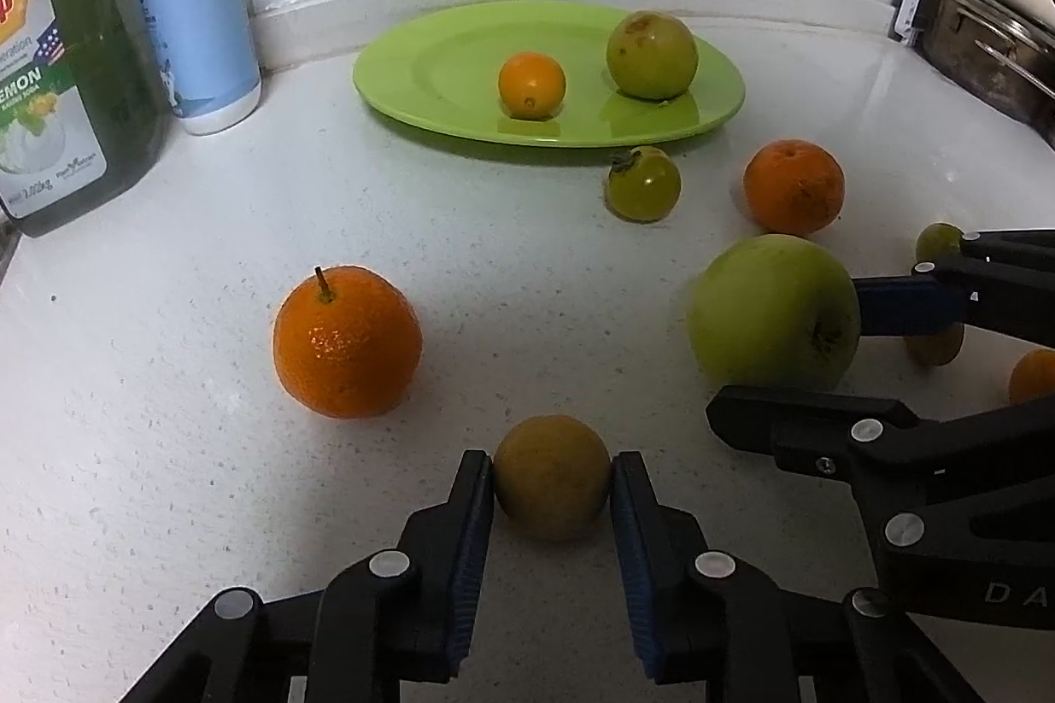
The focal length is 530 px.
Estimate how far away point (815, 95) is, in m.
0.31
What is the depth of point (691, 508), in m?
0.13
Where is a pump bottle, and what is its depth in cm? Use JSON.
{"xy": [199, 10], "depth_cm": 18.7}
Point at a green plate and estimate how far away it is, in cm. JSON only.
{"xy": [421, 83], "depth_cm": 25.4}
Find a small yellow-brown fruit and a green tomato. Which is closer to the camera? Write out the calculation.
Small yellow-brown fruit: pixel (551, 463), depth ≈ 10.8 cm
Green tomato: pixel (643, 184), depth ≈ 18.4 cm
Comparison: 10.8 < 18.4
Closer: small yellow-brown fruit
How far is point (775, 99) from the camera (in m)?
0.30
